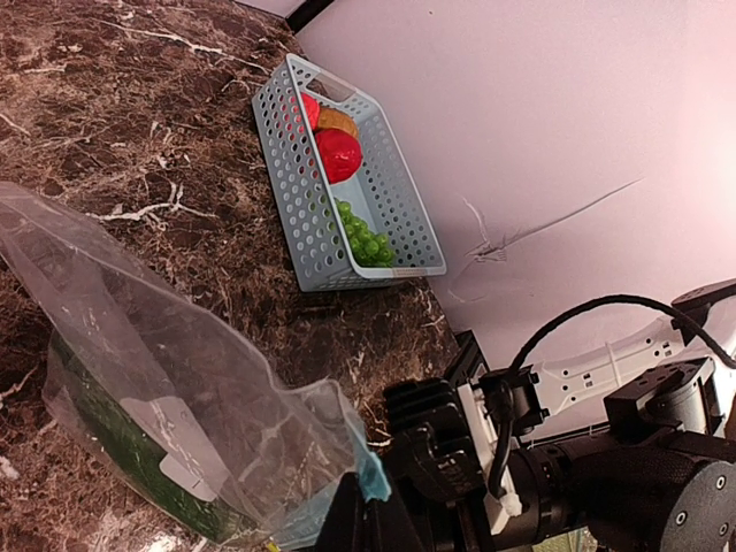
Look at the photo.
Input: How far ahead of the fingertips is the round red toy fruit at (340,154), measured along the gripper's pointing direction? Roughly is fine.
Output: The remaining forward travel before the fingers are even with the round red toy fruit at (340,154) is 16 inches.
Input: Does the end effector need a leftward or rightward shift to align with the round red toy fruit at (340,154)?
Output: With the gripper as reference, the round red toy fruit at (340,154) sits to the left.
